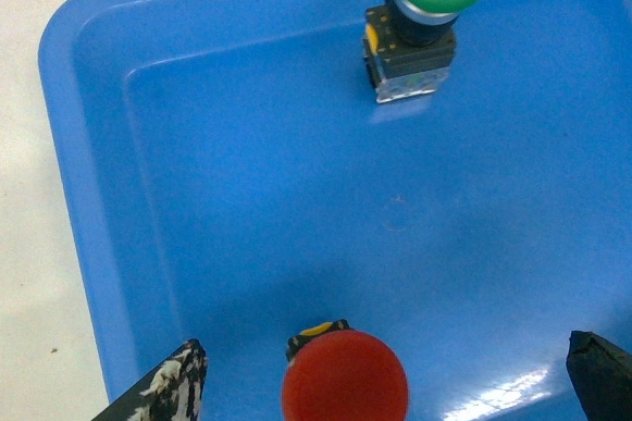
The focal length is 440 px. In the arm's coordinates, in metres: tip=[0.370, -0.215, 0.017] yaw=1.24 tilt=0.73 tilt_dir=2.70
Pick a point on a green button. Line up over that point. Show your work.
Green button: at (421, 27)
Where the gripper would land: (372, 352)
Offset right in the image ≈ 0.025 m
Offset up in the image ≈ 0.124 m
Image right, in the arm's axes = (cos(yaw), sin(yaw)) = (cos(1.24), sin(1.24)) = (0.325, 0.946)
Image up, in the arm's axes = (-sin(yaw), cos(yaw)) = (-0.946, 0.325)
Move = offset right × image right + offset up × image up = 0.025 × (0.325, 0.946) + 0.124 × (-0.946, 0.325) = (-0.109, 0.064) m
Target = tip + move = (0.370, -0.215) + (-0.109, 0.064) = (0.261, -0.151) m
Length of the move = √((-0.109)² + 0.064²) = 0.126 m
Lined up before the move (within 0.02 m)? 0.126 ≥ 0.02, so no
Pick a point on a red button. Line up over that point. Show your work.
Red button: at (345, 394)
Where the gripper would land: (372, 352)
Offset right in the image ≈ -0.008 m
Offset up in the image ≈ -0.012 m
Image right, in the arm's axes = (cos(yaw), sin(yaw)) = (cos(1.24), sin(1.24)) = (0.325, 0.946)
Image up, in the arm's axes = (-sin(yaw), cos(yaw)) = (-0.946, 0.325)
Move = offset right × image right + offset up × image up = -0.008 × (0.325, 0.946) + (-0.012) × (-0.946, 0.325) = (0.009, -0.011) m
Target = tip + move = (0.370, -0.215) + (0.009, -0.011) = (0.379, -0.226) m
Length of the move = √(0.009² + (-0.011)²) = 0.014 m
Lined up before the move (within 0.02 m)? 0.014 < 0.02, so yes
